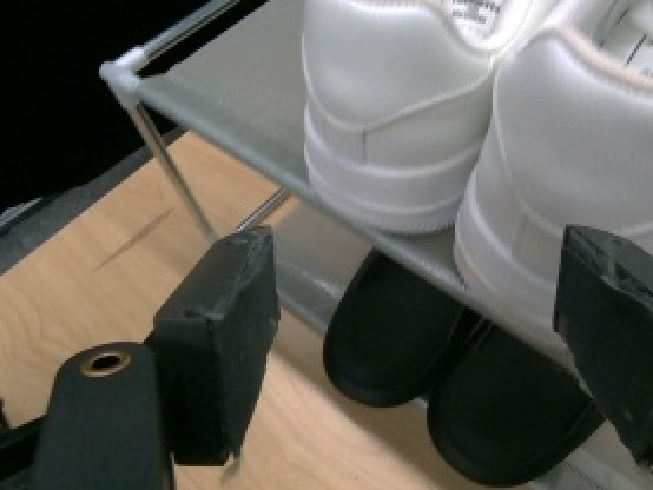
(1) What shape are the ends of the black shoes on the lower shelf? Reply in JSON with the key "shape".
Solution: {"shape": "rounded"}
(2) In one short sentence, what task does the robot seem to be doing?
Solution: It seems to be handling or arranging shoes on a rack.
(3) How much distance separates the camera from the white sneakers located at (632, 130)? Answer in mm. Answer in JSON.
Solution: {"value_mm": 120}
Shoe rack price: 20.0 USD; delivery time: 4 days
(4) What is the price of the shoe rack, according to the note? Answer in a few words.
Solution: 20.0 USD
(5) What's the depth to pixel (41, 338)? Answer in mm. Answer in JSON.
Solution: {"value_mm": 459}
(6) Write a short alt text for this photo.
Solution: Gripper facing shoes on a rack
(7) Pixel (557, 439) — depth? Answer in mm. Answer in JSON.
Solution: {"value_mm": 307}
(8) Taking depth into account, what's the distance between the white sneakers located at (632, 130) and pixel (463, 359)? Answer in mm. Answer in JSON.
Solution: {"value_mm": 249}
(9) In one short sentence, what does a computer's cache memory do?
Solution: It keeps frequently used data close to the processor so it can be reached quickly.
